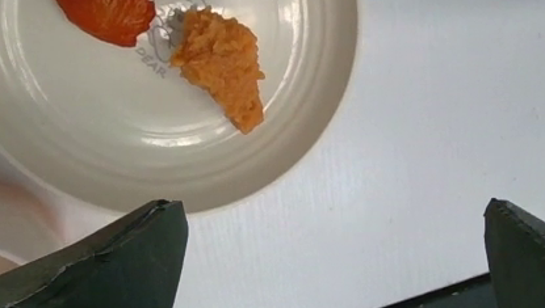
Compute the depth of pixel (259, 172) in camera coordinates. Roughly 32.0cm.
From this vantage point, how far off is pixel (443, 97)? Roughly 36.3cm.
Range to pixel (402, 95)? Roughly 35.4cm.
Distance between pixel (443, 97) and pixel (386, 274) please Roughly 12.6cm.
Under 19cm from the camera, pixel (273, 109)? No.
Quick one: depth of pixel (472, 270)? Roughly 40.7cm.
